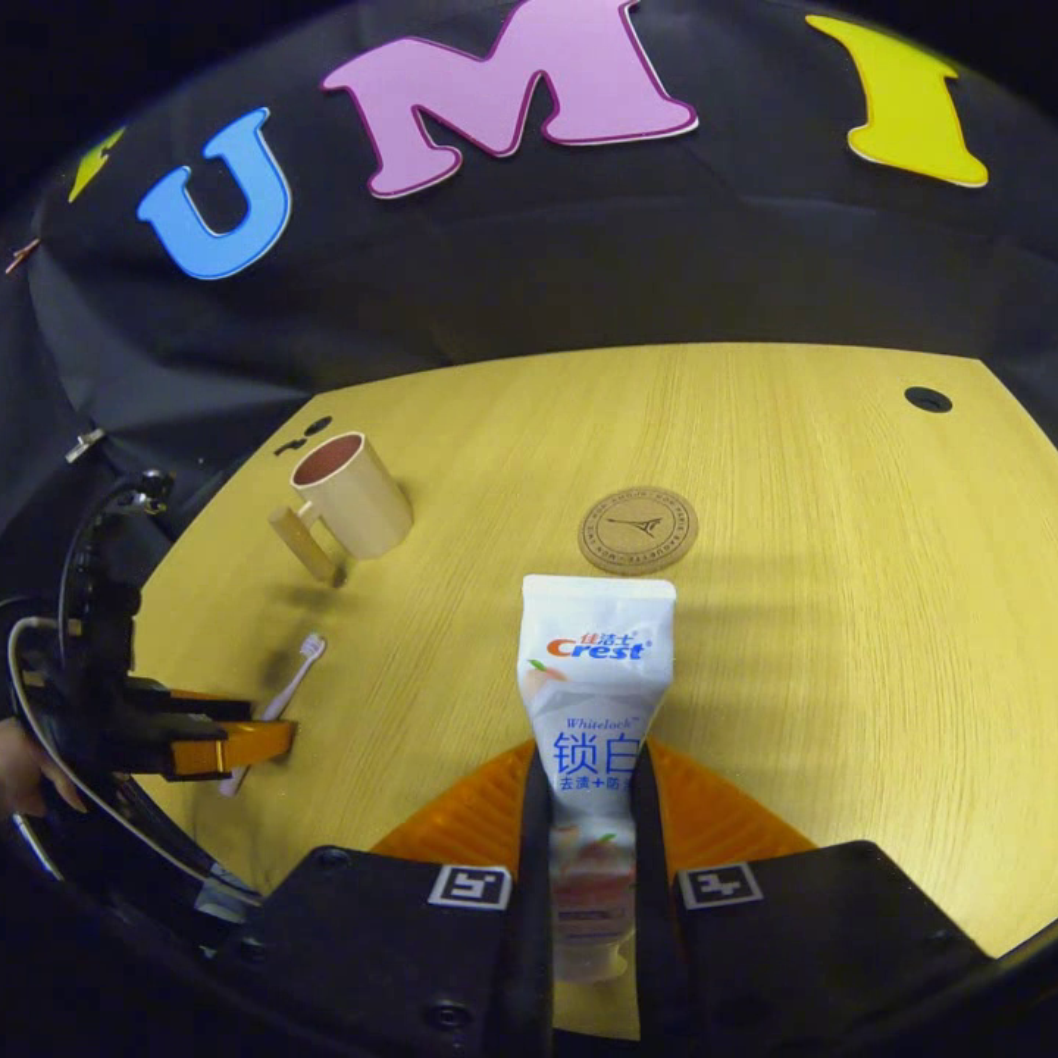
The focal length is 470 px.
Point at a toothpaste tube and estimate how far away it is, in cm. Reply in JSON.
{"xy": [600, 622], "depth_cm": 12.9}
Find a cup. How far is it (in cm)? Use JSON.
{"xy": [351, 494], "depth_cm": 35.6}
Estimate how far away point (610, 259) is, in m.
0.448
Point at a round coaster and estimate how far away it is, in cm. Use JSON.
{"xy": [638, 523], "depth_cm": 35.4}
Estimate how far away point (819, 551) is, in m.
0.294
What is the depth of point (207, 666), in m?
0.359
